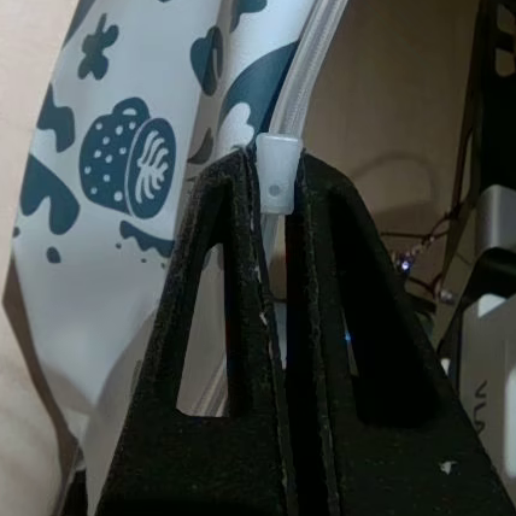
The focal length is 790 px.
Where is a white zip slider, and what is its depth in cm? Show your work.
Location: (279, 148)
Edges: (278, 135), (278, 213)
Size in the image = 213 - 135 = 78 px
Real size: about 1.2 cm
Distance from the camera = focal length * real size / size in the image = 790 * 1.2 / 78 = 12.2 cm
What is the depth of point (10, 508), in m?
0.192
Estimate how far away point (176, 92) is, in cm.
16.1
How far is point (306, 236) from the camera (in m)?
0.105
